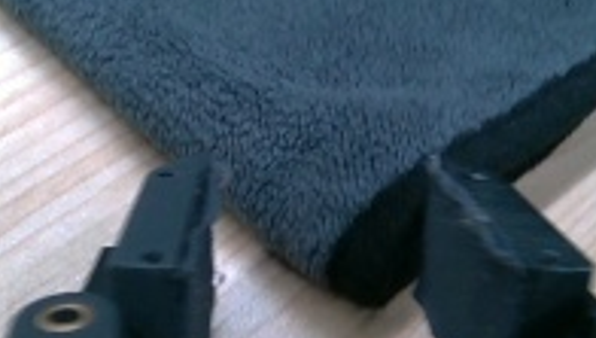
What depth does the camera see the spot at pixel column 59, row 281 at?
0.116 metres
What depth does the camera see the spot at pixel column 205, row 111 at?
0.125 metres
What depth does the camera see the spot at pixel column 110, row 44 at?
0.144 metres
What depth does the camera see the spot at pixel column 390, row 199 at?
0.105 metres
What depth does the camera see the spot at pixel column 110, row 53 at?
0.143 metres
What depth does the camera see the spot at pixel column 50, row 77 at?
0.145 metres
